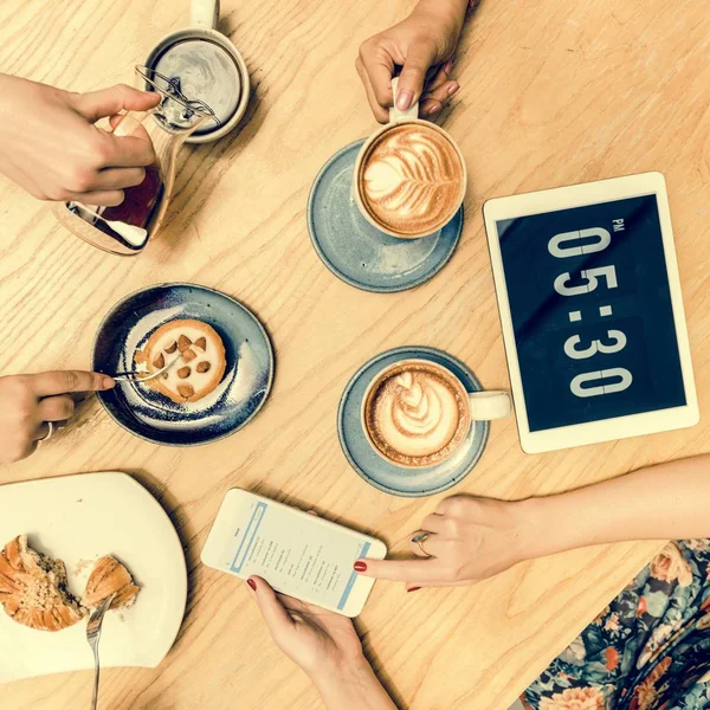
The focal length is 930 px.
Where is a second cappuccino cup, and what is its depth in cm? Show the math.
Position in the image: (410, 176)
Edge pixels: (395, 78), (410, 238)
Size in the image = sqrt((410 - 395)**2 + (238 - 78)**2) = 161 px
Actual size ~ 12.3 cm
Depth = focal length * actual size / size in the image = 930 * 12.3 / 161 = 71.0 cm
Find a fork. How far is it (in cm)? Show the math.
Position in the image: (139, 373)
Edge pixels: (116, 381), (181, 355)
Size in the image = sqrt((181 - 116)**2 + (381 - 355)**2) = 70 px
Actual size ~ 5.7 cm
Depth = focal length * actual size / size in the image = 930 * 5.7 / 70 = 75.7 cm
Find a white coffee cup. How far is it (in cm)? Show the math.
Position in the image: (381, 131)
Edge pixels: (398, 77), (412, 238)
Size in the image = sqrt((412 - 398)**2 + (238 - 77)**2) = 162 px
Actual size ~ 12.3 cm
Depth = focal length * actual size / size in the image = 930 * 12.3 / 162 = 70.6 cm
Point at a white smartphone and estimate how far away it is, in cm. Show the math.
Position in the image: (291, 550)
Edge pixels: (215, 522), (372, 581)
Size in the image = sqrt((372 - 215)**2 + (581 - 522)**2) = 168 px
Actual size ~ 13.8 cm
Depth = focal length * actual size / size in the image = 930 * 13.8 / 168 = 76.4 cm
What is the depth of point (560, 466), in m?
0.77
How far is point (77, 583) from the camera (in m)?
0.75
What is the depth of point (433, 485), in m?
0.76
